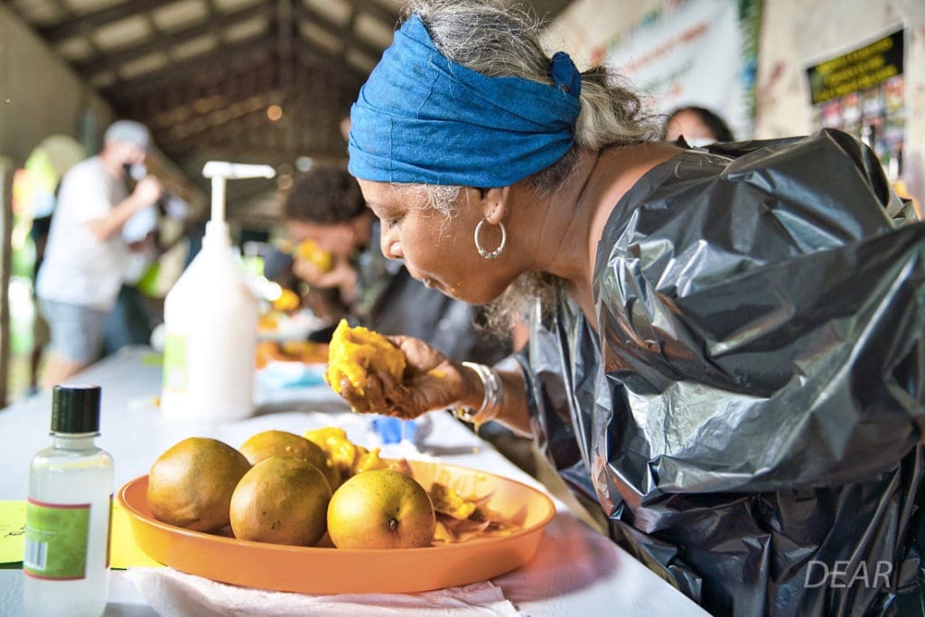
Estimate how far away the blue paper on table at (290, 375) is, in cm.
216.6
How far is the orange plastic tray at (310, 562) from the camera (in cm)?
74.9
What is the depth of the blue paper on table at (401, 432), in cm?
147.5
